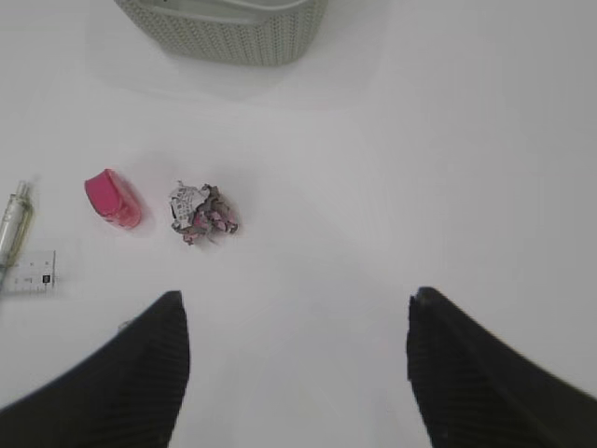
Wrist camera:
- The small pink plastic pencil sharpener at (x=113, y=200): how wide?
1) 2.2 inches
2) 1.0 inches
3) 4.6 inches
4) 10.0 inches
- 2) 1.0 inches
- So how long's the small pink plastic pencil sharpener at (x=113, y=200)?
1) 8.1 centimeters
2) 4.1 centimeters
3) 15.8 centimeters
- 2) 4.1 centimeters
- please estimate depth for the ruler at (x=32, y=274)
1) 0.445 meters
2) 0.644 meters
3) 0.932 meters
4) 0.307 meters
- 4) 0.307 meters
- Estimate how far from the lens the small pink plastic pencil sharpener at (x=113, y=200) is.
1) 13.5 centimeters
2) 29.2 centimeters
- 2) 29.2 centimeters
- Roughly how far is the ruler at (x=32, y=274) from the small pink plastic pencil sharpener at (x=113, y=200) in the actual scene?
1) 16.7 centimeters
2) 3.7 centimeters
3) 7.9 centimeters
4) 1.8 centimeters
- 3) 7.9 centimeters
